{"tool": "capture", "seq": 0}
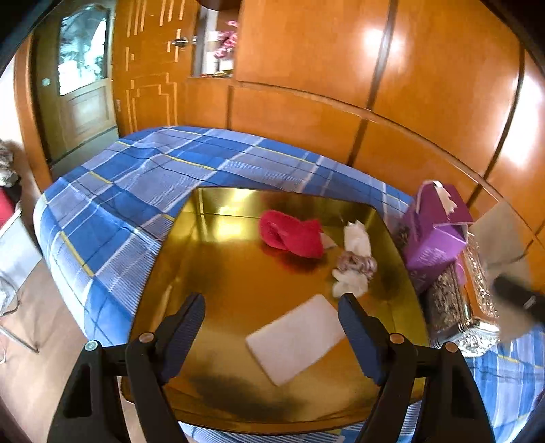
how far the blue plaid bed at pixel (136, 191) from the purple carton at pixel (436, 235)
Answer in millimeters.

Around 479 mm

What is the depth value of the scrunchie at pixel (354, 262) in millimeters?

Around 237 mm

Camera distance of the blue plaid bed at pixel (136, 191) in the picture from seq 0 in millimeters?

Around 337 mm

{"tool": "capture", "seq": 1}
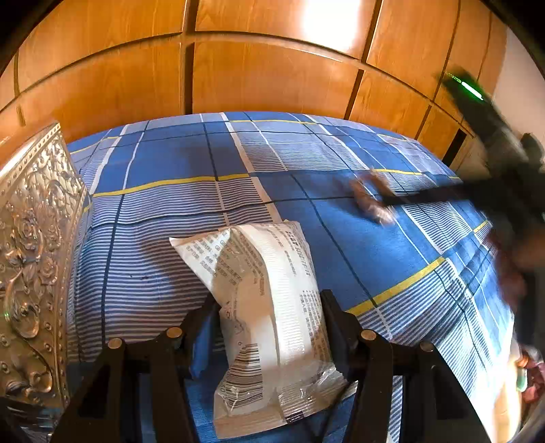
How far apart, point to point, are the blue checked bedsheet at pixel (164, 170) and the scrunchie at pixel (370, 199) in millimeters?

Around 218 mm

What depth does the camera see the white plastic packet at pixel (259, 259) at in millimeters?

Around 93 mm

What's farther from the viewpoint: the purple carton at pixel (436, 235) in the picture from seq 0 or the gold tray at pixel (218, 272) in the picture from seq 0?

The gold tray

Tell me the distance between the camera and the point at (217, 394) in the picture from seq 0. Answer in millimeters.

Around 151 mm

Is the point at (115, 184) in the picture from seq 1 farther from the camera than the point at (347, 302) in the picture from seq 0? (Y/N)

Y

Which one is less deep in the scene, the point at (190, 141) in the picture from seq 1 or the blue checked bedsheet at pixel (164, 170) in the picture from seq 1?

The blue checked bedsheet at pixel (164, 170) in the picture from seq 1

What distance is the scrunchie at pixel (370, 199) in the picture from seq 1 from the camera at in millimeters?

Around 200 mm

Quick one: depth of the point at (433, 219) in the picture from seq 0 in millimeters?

Around 184 mm

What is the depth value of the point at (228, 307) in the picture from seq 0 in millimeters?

Around 218 mm

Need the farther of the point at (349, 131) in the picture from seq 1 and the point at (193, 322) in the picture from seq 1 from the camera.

The point at (349, 131) in the picture from seq 1

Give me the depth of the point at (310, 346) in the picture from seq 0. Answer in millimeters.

Around 180 mm

